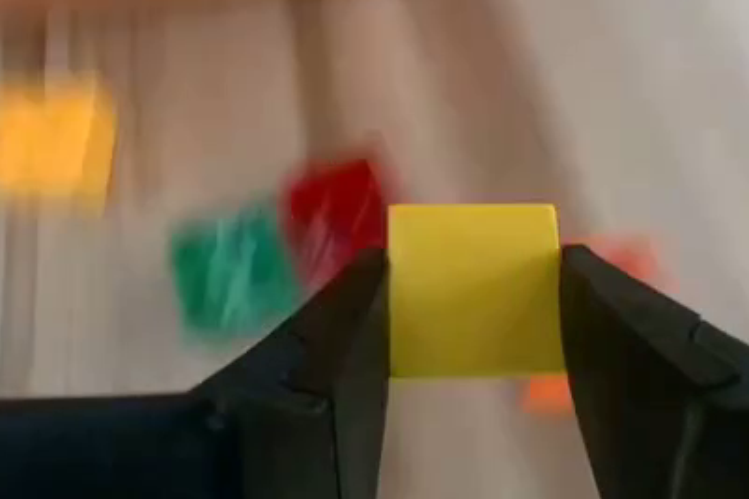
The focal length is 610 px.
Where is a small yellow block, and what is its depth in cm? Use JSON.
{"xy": [475, 253], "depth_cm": 10.1}
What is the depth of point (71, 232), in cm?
19.1
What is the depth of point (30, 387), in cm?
17.2
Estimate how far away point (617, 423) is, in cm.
7.8
